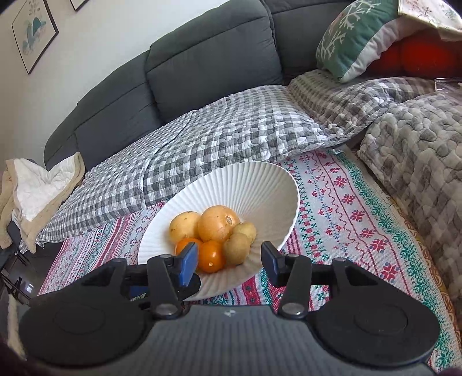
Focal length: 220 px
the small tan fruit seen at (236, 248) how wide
0.025 meters.
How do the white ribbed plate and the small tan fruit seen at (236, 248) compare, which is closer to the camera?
The small tan fruit.
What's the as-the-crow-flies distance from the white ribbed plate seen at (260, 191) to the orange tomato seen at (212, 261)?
0.117 meters.
